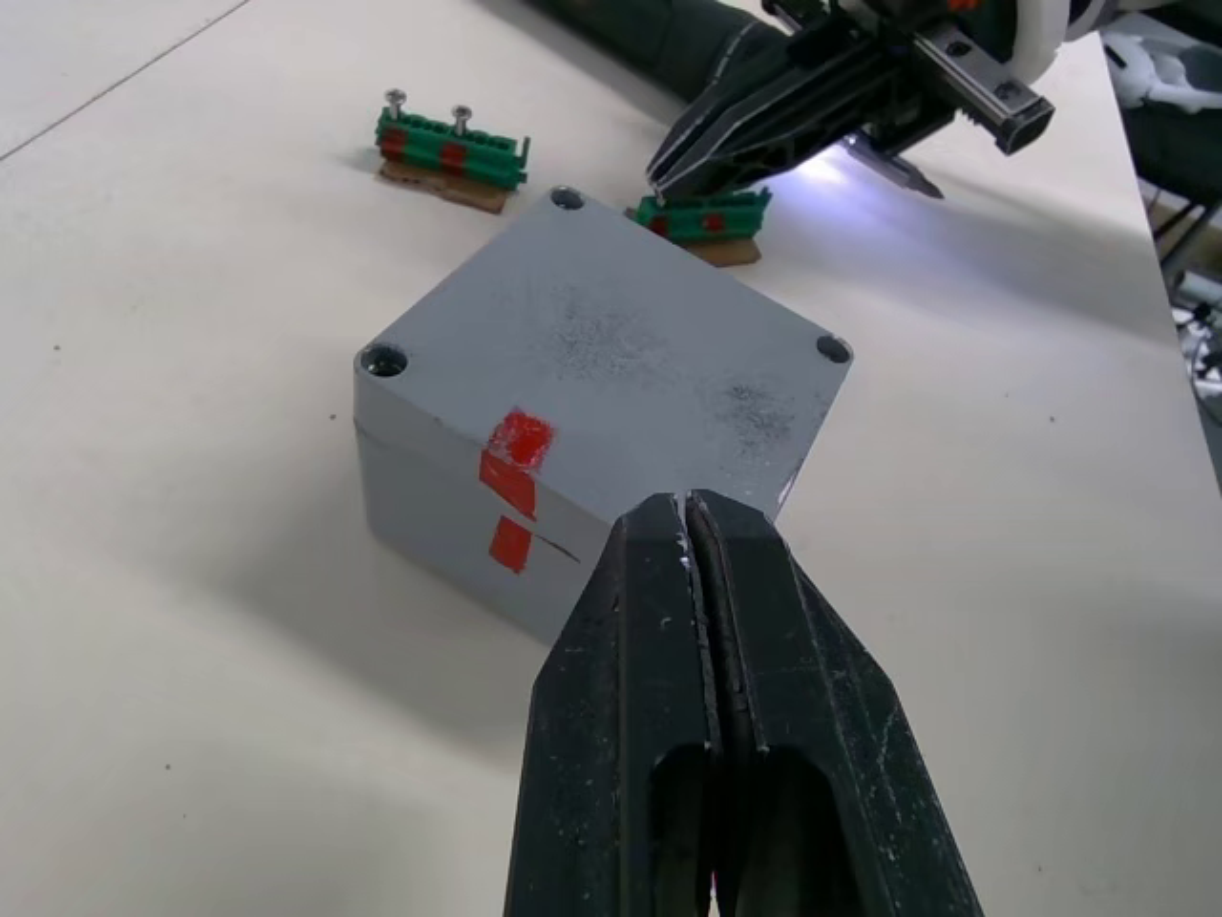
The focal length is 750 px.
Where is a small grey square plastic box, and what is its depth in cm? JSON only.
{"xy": [587, 371], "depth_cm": 13.7}
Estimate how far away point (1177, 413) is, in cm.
28.1
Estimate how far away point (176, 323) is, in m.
0.19
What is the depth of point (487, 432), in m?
0.13
